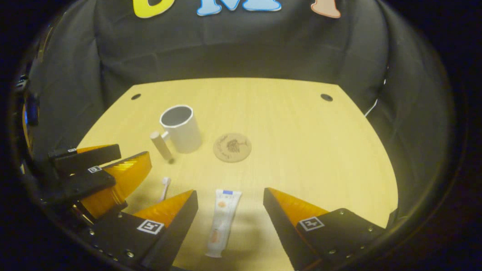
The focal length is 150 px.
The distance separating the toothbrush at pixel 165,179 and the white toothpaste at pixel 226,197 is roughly 135 mm.
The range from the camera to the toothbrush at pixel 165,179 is 289 mm.
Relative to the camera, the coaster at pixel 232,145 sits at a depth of 352 mm.
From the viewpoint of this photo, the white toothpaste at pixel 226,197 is 254 mm away.
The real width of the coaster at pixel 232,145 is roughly 88 mm.
